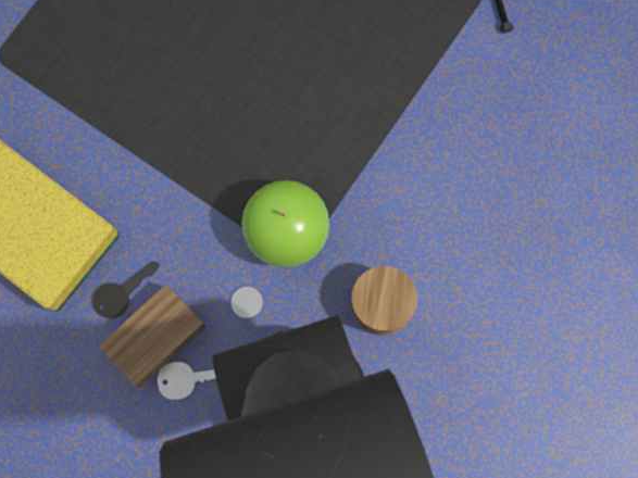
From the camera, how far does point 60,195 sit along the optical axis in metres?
0.718

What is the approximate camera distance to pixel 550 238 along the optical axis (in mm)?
735

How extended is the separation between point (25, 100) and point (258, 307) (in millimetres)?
239

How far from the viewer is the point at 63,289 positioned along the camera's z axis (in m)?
0.706

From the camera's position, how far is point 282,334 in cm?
59.3

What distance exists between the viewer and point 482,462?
0.704 m

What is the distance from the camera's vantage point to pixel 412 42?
2.507 ft

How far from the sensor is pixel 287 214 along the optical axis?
681 mm

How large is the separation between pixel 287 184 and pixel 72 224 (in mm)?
158

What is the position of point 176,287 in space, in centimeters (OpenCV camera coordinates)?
(-10.5, 3.6, 73.2)

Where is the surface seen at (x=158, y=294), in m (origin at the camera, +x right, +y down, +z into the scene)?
(-0.114, 0.040, 0.708)

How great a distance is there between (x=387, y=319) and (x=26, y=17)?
364mm

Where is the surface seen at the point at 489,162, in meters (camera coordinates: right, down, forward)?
(0.128, -0.057, 0.747)

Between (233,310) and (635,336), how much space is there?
29.3 centimetres

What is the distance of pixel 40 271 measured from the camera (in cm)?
70.7

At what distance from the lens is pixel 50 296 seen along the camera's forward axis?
70.4 centimetres

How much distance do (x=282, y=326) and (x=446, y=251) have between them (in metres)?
0.133
